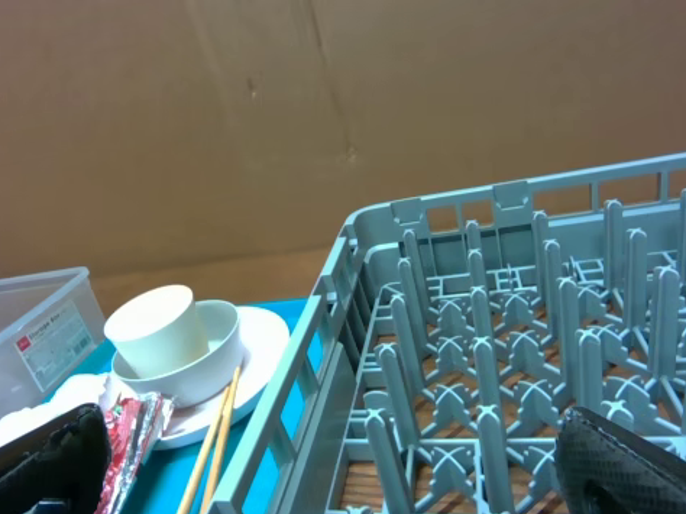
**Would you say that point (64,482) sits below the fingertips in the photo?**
Yes.

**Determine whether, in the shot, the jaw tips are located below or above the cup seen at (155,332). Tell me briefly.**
The jaw tips appear below the cup seen at (155,332) in the shot.

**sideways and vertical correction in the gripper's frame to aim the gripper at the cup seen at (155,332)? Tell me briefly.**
It's 13.7cm left and 13.1cm down in the gripper's frame.

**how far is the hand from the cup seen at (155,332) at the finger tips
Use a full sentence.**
From the fingertips, the distance to the cup seen at (155,332) comes to 30.1cm.

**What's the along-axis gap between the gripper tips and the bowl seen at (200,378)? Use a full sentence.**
The fingertips would draw even with the bowl seen at (200,378) after a forward move of 23.7cm.

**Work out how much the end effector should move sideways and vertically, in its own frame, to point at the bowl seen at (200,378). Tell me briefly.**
Shift 10.8cm left and 17.8cm down.

